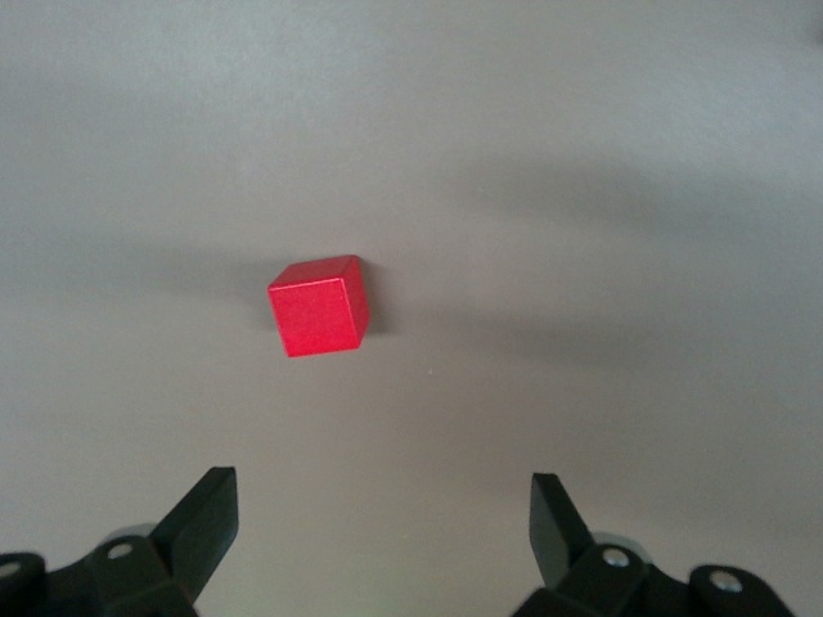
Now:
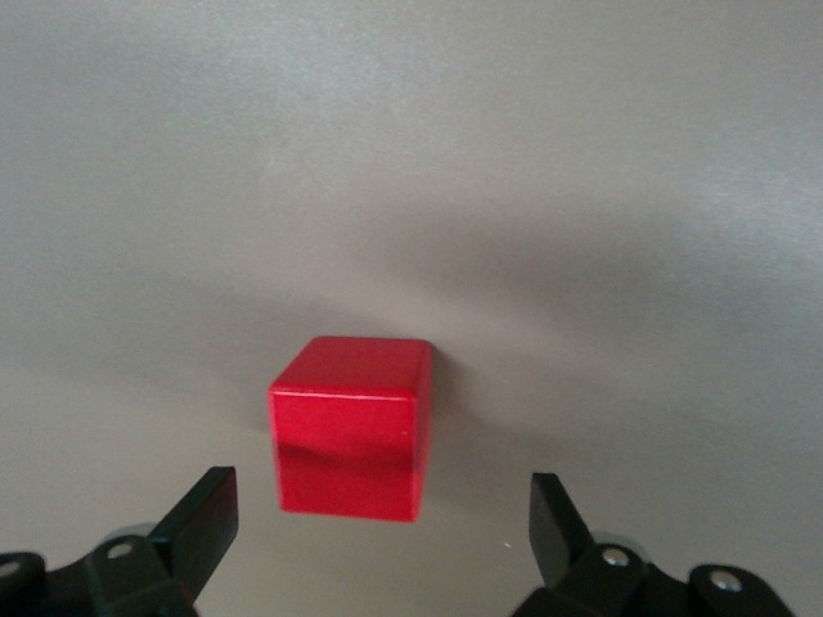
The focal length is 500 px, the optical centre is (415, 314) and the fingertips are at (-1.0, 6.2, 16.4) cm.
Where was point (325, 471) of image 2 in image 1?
[305, 326]
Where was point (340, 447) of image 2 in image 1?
[311, 311]
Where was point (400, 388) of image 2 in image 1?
[339, 274]
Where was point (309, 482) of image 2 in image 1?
[297, 335]
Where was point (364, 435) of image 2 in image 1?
[323, 301]
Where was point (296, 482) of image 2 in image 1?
[290, 337]
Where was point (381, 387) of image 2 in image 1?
[329, 276]
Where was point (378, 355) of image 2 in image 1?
[326, 265]
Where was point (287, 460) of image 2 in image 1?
[283, 326]
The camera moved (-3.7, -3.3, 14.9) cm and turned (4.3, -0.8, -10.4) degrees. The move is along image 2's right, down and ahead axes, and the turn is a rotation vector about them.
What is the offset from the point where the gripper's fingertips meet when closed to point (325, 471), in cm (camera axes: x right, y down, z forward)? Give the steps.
Match in image 1: (305, 326)
Lens distortion: small
Without the rotation = (305, 326) rotated by (-4.3, 0.8, 10.4) degrees = (308, 344)
Shift in y = 344 − 471 = -127 px
Pixels from centre = 344 − 314 = 30 px
Depth = (focal length × move down − pixels from centre × move ahead) ÷ shift = (500 × (-3.3) − 30 × 14.9) ÷ (-127) = (-1650 − 447) ÷ (-127) = -2097 ÷ (-127) = 16.5 cm
Right of the camera = (x − centre x) × depth ÷ focal length = (325 − 415) × 16.5 ÷ 500 = -3.0 cm
Down from the camera = (y − centre y) × depth ÷ focal length = (471 − 314) × 16.5 ÷ 500 = 5.2 cm
Offset = (right, down, depth) − fingertips = (-3.0, 5.2, 16.5) − (-1.0, 6.2, 16.4) = (-2.0, -1.0, 0.1) cm
Is that point where the fingertips would close? maybe
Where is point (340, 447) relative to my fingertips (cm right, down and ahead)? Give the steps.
Match in image 1: (311, 311)
Lens distortion: small
Without the rotation = (311, 311) rotated by (-4.3, 0.8, 10.4) degrees = (317, 330)
Shift in y = 330 − 447 = -117 px
Pixels from centre = 330 − 314 = 16 px
Depth = (focal length × move down − pixels from centre × move ahead) ÷ shift = (500 × (-3.3) − 16 × 14.9) ÷ (-117) = (-1650 − 238.4) ÷ (-117) = -1888.4 ÷ (-117) = 16.1 cm
Right of the camera = (x − centre x) × depth ÷ focal length = (340 − 415) × 16.1 ÷ 500 = -2.4 cm
Down from the camera = (y − centre y) × depth ÷ focal length = (447 − 314) × 16.1 ÷ 500 = 4.3 cm
Offset = (right, down, depth) − fingertips = (-2.4, 4.3, 16.1) − (-1.0, 6.2, 16.4) = (-1.4, -1.9, -0.3) cm
Is that point where the fingertips would close? no
